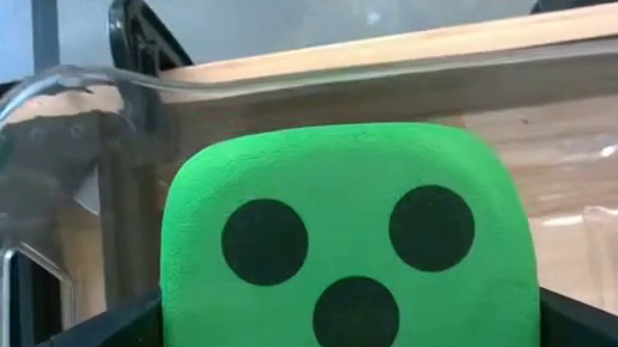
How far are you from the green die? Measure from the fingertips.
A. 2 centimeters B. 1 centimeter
A.
